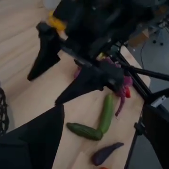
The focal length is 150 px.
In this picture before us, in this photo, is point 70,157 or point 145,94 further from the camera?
point 145,94

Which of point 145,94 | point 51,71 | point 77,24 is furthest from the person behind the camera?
point 145,94

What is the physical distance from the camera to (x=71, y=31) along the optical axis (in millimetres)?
229

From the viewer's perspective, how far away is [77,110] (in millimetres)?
520

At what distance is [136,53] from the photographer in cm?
280.6

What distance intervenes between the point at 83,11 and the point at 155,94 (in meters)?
0.678

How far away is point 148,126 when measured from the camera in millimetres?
96

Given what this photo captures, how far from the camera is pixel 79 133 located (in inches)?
18.81

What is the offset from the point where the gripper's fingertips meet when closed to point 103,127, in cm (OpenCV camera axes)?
(5.2, 13.1, 42.1)

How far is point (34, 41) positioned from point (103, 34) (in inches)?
13.54

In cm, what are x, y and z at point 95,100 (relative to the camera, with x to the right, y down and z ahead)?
(4.3, 6.2, 58.5)

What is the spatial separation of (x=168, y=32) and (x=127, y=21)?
16.407 ft

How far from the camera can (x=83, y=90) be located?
23.7 cm

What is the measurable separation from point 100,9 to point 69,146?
388 mm

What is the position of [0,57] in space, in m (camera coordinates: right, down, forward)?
(-0.229, -0.075, 0.422)

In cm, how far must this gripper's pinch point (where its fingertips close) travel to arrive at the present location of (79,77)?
13.8

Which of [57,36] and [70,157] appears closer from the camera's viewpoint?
[57,36]

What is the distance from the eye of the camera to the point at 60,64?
21.15 inches

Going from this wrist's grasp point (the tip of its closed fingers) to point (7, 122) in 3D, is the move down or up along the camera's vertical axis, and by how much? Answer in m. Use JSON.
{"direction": "down", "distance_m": 0.051}

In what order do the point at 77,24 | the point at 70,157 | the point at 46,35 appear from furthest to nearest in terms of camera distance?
the point at 70,157 → the point at 46,35 → the point at 77,24

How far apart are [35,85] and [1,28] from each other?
0.630 feet

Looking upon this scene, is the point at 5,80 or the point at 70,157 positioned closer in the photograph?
the point at 5,80

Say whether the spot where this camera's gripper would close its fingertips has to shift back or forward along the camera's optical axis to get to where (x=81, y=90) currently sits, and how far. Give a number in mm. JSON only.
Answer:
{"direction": "forward", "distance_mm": 127}

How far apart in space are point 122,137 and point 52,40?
19.66 inches

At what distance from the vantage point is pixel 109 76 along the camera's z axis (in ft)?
0.723

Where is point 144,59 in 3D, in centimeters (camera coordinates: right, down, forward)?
(117.6, -50.2, 293.1)

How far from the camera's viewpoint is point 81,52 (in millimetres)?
251
